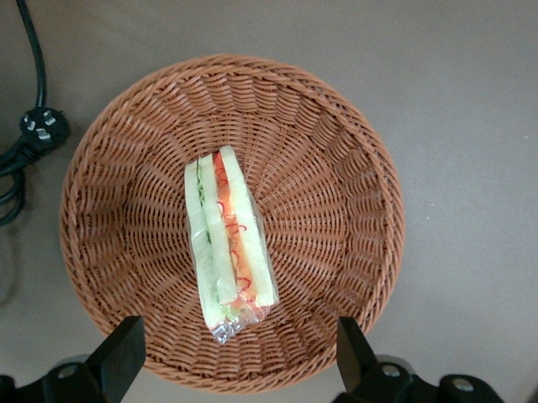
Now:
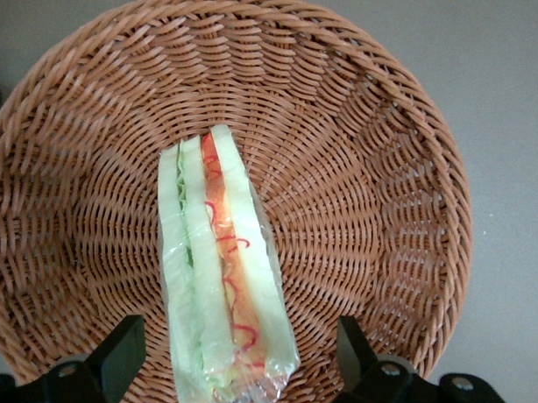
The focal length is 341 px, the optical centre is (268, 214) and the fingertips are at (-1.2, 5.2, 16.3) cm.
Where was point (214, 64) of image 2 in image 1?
[221, 102]
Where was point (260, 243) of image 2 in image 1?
[253, 227]
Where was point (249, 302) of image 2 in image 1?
[245, 263]
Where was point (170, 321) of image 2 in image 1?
[198, 276]
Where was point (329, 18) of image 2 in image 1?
[300, 74]
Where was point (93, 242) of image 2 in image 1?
[138, 230]
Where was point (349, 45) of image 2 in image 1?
[312, 91]
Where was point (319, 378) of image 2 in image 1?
[303, 326]
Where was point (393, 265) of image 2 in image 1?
[355, 243]
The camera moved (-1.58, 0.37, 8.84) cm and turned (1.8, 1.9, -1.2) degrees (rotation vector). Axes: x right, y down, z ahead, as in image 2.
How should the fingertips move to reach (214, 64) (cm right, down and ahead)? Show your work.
Match in image 1: (221, 102)
Lens distortion: small
Corrected for the turn = (221, 102) rotated by (-1.8, -1.9, 1.2) degrees = (212, 112)
Parallax in y = 112 − 64 = 48 px
Pixels from centre = 112 − 214 = -102 px
Depth = (focal length × move down − pixels from centre × move ahead) / parallax = (341 × 0.37 − (-102) × 8.84) / 48 = (126.17 − (-901.68)) / 48 = 1027.85 / 48 = 21.4 cm
Right of the camera ≈ -3.5 cm
Down from the camera ≈ -9.6 cm
From the fingertips = (right, down, depth) − fingertips = (-3.5, -9.6, 21.4) − (-1.2, 5.2, 16.3) = (-2.3, -14.8, 5.1) cm
Between the fingers? no
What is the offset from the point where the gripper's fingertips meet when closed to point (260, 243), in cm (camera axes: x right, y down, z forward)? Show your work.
Match in image 1: (253, 227)
Lens distortion: small
Corrected for the turn = (253, 227) rotated by (-1.8, -1.9, 1.2) degrees = (241, 237)
Parallax in x = 241 − 260 = -19 px
Pixels from centre = 241 − 268 = -27 px
Depth = (focal length × move right − pixels from centre × move ahead) / parallax = (341 × (-1.58) − (-27) × 8.84) / (-19) = (-538.78 − (-238.68)) / (-19) = -300.1 / (-19) = 15.8 cm
Right of the camera = (x − centre x) × depth / focal length = (260 − 268) × 15.8 / 341 = -0.4 cm
Down from the camera = (y − centre y) × depth / focal length = (243 − 214) × 15.8 / 341 = 1.3 cm
From the fingertips = (right, down, depth) − fingertips = (-0.4, 1.3, 15.8) − (-1.2, 5.2, 16.3) = (0.8, -3.9, -0.5) cm
Between the fingers? no
